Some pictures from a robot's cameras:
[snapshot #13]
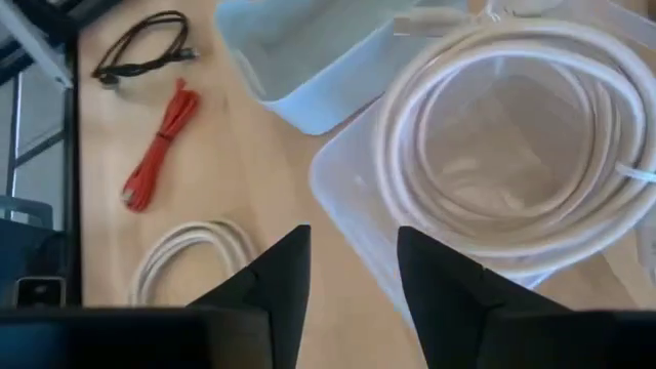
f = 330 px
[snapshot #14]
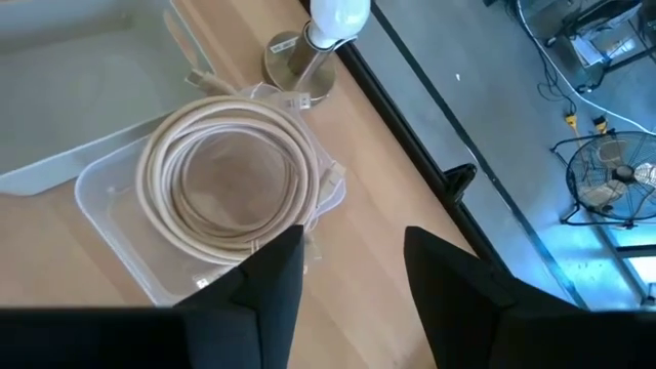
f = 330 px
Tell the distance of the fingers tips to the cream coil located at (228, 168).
287 millimeters.
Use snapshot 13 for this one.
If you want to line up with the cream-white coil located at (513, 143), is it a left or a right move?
Right.
